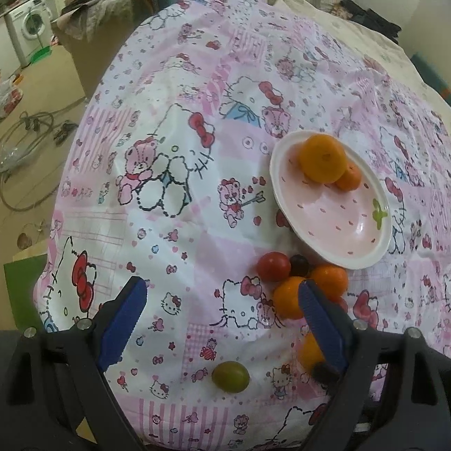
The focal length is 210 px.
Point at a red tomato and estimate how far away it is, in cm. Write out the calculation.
Pixel: (273, 266)
Opposite edges: (273, 251), (273, 281)
Size in pixels = 281 - 251 = 30 px
Physical size: about 2.8 cm
Distance from the camera = focal length * physical size / size in pixels = 210 * 2.8 / 30 = 19.6 cm
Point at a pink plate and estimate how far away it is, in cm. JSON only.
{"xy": [348, 227], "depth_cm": 24.5}
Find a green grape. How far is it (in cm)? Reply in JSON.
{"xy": [230, 376], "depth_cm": 14.2}
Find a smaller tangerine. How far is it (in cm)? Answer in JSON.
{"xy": [284, 296], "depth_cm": 18.2}
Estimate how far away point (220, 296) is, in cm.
18.7
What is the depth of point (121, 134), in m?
0.229
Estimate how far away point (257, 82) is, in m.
0.298
